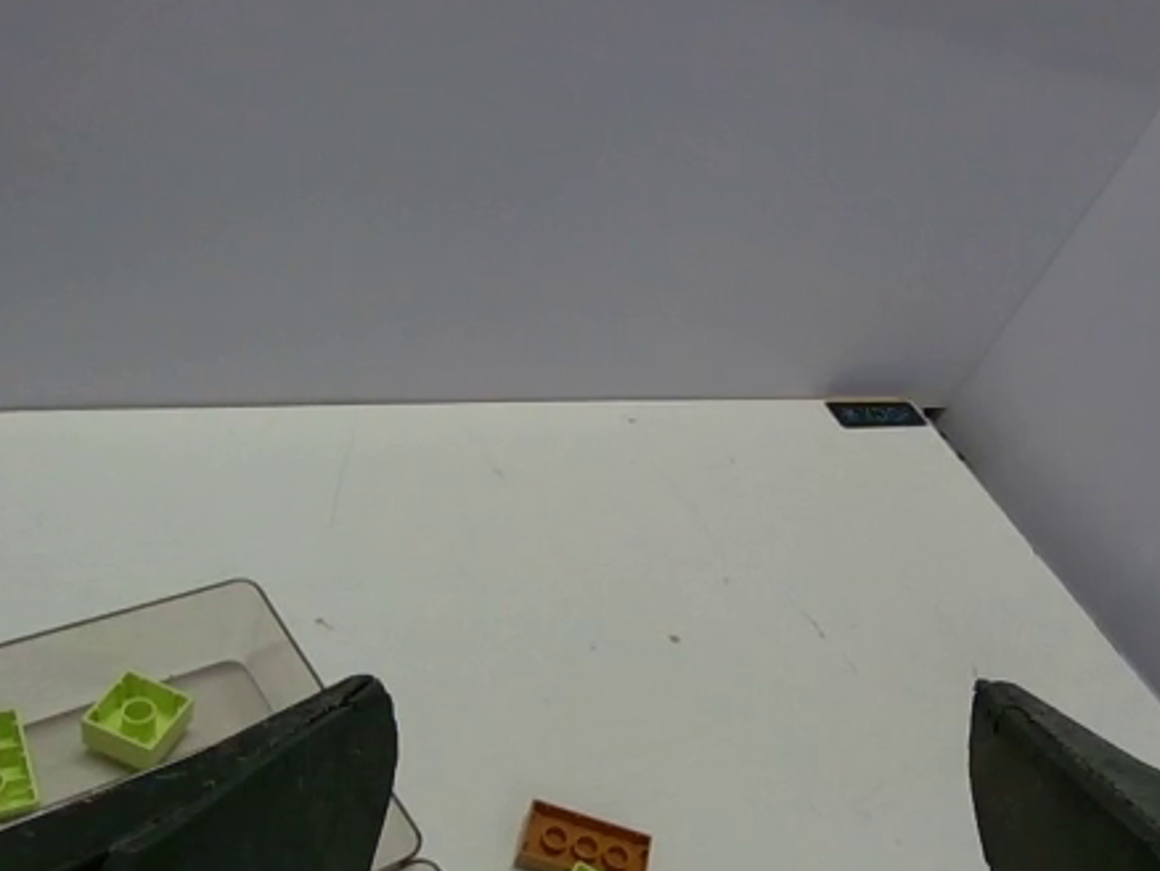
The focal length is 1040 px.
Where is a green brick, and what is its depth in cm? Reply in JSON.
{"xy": [141, 716], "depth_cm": 45.8}
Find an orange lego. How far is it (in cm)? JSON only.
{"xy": [560, 840], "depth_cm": 51.0}
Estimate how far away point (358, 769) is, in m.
0.136
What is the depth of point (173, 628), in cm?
46.3
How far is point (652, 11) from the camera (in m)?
0.550
